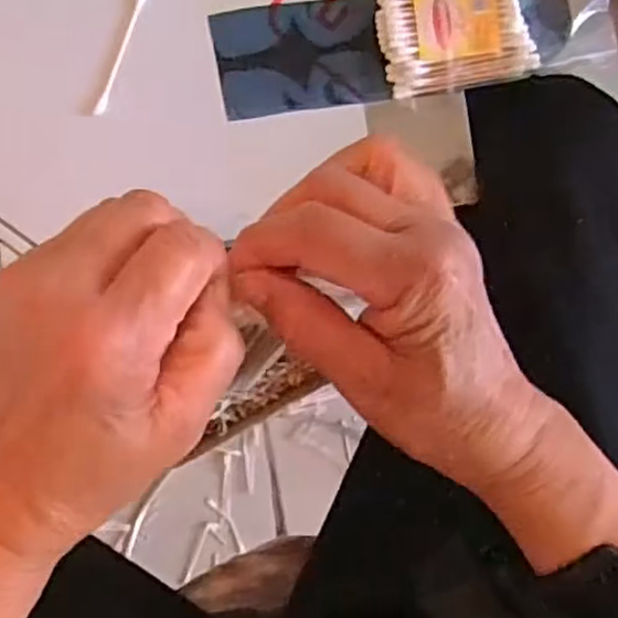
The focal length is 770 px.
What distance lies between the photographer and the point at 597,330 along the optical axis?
41.8 cm

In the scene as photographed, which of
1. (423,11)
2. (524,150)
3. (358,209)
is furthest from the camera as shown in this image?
(524,150)

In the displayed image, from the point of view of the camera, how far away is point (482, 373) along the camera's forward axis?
257 mm

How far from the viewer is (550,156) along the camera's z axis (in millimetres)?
437

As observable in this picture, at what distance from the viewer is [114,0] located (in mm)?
408

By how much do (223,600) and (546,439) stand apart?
23.7cm

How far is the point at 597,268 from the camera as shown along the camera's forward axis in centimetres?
41.9

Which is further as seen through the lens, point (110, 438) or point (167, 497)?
point (167, 497)

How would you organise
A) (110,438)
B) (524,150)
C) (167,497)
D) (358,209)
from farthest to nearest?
(167,497)
(524,150)
(358,209)
(110,438)

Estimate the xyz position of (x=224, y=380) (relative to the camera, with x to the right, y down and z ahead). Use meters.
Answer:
(-0.027, 0.023, 0.253)

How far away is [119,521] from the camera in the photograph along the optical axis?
847mm

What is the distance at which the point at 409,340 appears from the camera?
0.819ft

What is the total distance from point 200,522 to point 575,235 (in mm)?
574

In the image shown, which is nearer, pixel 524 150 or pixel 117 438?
pixel 117 438

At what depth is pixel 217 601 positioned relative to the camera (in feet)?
1.428

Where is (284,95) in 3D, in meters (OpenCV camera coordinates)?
(-0.014, -0.118, 0.422)

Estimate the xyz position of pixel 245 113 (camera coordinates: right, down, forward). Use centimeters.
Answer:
(-3.5, -10.8, 42.0)

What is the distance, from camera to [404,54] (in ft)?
1.329

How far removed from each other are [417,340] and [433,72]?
21.4 cm

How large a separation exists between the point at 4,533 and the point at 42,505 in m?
0.014

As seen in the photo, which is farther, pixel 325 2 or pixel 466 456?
pixel 325 2

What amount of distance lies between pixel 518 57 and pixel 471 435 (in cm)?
23.8

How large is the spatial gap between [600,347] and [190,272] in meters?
0.268
